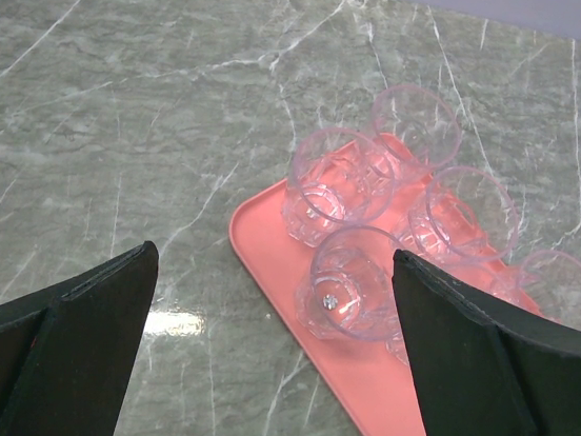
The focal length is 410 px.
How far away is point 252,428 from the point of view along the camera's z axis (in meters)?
0.33

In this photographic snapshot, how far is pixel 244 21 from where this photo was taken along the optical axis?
475 mm

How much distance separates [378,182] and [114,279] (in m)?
0.34

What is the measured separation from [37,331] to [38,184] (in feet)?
1.07

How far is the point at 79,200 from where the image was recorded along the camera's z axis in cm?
35.9

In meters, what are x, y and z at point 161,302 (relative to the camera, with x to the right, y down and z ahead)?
(-0.108, 0.071, 0.345)

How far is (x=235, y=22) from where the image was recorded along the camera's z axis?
471 millimetres

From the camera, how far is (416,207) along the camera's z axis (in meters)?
0.42

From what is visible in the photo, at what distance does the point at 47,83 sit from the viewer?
0.39 metres

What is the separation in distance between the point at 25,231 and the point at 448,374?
1.165 feet

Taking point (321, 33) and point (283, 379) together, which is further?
point (321, 33)

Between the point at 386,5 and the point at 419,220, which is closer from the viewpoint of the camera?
the point at 419,220

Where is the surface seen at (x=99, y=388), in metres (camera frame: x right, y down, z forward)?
(-0.050, 0.044, 0.108)

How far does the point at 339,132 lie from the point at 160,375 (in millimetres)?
289

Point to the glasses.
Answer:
[339,176]

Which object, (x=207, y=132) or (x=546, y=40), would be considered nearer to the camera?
(x=207, y=132)

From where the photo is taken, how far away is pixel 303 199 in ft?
1.29

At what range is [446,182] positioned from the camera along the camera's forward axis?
453 mm
